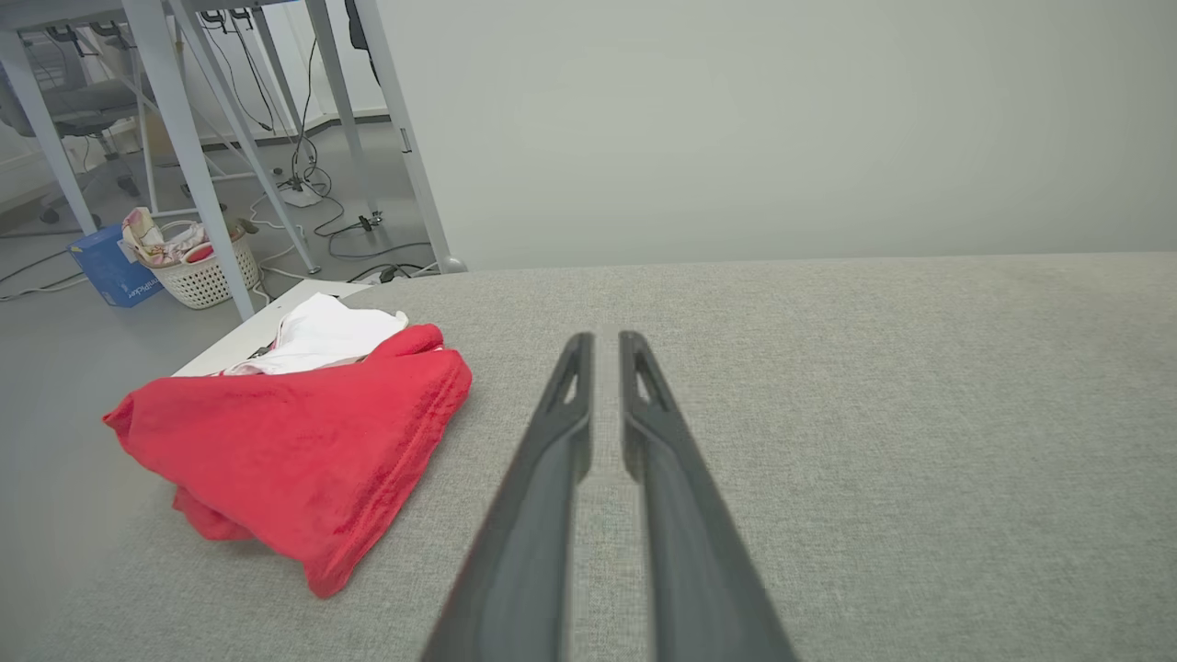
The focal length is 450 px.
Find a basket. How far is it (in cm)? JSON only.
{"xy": [194, 281], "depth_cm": 116.0}
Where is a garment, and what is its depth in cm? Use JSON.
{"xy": [291, 453], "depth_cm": 23.5}
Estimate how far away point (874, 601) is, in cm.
19.6
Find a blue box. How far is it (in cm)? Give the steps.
Position in the image: (124, 281)
Edges: (92, 235), (138, 302)
Size in pixels = √((138 - 92)² + (302 - 235)²) = 81 px
Physical size ≈ 21.2 cm
Depth = focal length × physical size / size in pixels = 450 × 21.2 / 81 = 117.8 cm
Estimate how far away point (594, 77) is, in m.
0.559
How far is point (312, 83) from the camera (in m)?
2.525
